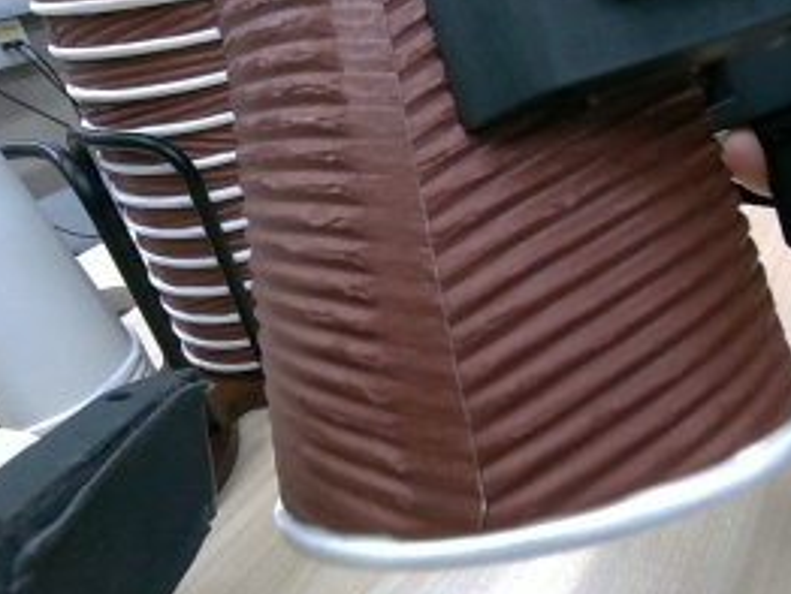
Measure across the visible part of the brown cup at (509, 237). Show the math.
True span ≈ 5.8 cm
Edges: (254, 269), (737, 209)
Span in pixels = sqrt((737 - 254)^2 + (269 - 209)^2) = 487 px
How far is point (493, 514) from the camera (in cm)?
6.7
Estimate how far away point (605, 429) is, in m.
0.067
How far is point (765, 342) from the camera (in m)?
0.076
